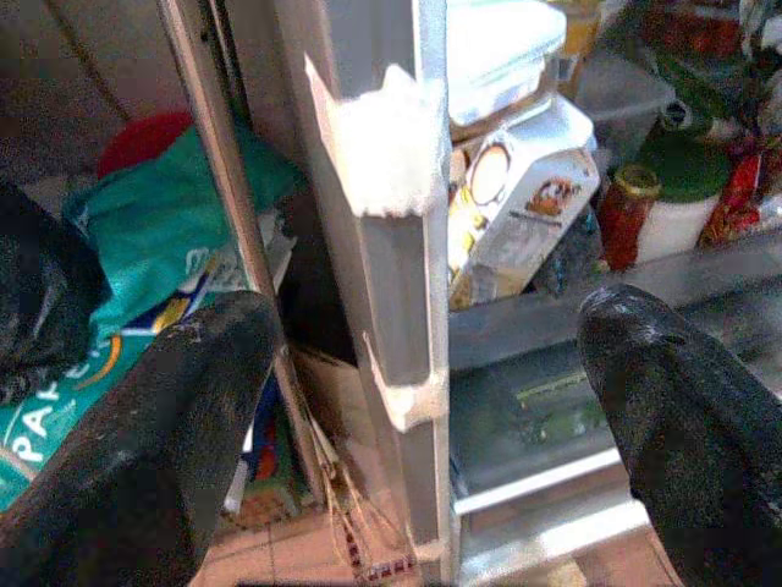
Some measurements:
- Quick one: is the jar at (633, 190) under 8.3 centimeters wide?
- yes
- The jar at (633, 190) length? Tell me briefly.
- close to 8.7 centimeters
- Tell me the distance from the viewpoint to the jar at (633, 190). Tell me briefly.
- Its depth is about 39.3 centimeters.
